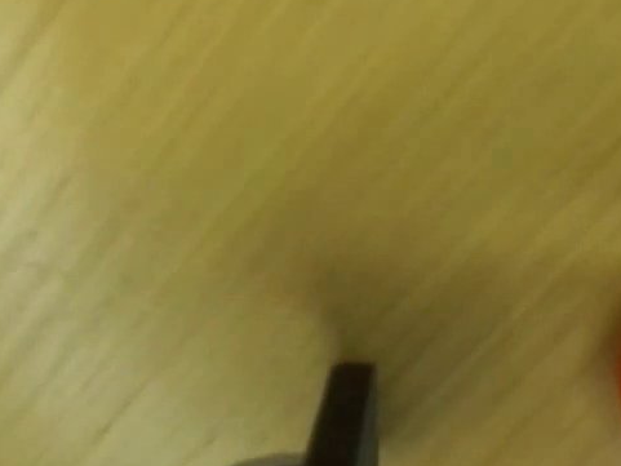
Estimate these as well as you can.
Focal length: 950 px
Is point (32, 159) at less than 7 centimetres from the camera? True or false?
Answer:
False.
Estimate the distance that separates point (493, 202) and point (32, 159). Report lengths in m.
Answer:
0.070 metres.
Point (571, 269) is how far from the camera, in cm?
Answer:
14.9 centimetres.
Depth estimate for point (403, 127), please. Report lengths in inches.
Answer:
5.7 inches.
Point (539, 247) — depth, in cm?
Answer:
14.8 centimetres.
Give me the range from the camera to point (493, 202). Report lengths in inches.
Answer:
5.8 inches.
